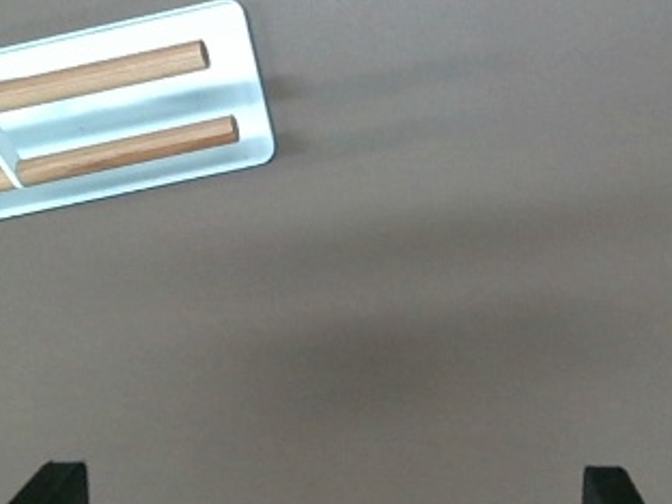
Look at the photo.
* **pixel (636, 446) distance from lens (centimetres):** 57
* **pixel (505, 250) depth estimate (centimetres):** 54
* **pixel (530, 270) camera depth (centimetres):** 54
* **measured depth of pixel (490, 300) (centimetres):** 55
